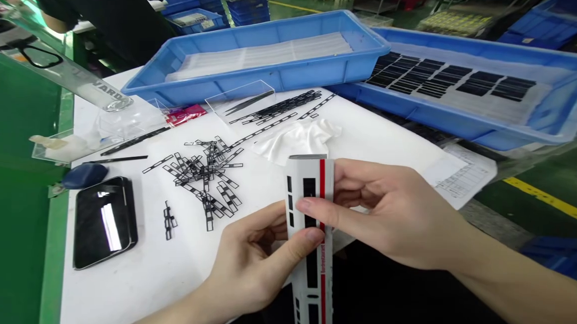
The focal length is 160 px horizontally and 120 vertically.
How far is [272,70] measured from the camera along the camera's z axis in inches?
11.90

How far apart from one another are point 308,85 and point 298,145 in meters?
0.203

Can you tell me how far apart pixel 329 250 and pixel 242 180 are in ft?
0.547

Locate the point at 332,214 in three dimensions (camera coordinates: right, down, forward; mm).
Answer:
(31, 48, 111)

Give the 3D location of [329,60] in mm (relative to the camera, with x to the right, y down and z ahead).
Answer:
(75, -250, 284)

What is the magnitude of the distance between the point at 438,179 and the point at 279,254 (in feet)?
0.876

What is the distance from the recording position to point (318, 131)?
10.20 inches

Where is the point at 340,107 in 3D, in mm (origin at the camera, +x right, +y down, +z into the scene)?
(106, -148, 319)

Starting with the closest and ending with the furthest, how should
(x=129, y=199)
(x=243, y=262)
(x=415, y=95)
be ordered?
(x=243, y=262) < (x=129, y=199) < (x=415, y=95)

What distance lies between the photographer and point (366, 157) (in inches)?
9.94

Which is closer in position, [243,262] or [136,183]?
[243,262]

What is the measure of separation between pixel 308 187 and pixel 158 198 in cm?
28.6

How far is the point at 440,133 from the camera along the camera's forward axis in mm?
376

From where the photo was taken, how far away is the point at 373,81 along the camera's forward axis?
0.461 m

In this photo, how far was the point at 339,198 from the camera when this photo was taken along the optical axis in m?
0.144

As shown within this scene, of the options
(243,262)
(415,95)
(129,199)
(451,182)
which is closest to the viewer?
(243,262)

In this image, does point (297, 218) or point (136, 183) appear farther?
point (136, 183)

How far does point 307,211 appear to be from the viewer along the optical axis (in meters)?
0.123

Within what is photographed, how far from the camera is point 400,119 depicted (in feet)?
1.357

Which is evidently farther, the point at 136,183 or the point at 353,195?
the point at 136,183

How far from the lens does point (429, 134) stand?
1.239 ft

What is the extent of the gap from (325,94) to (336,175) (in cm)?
30.6

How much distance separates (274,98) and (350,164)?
0.303 m
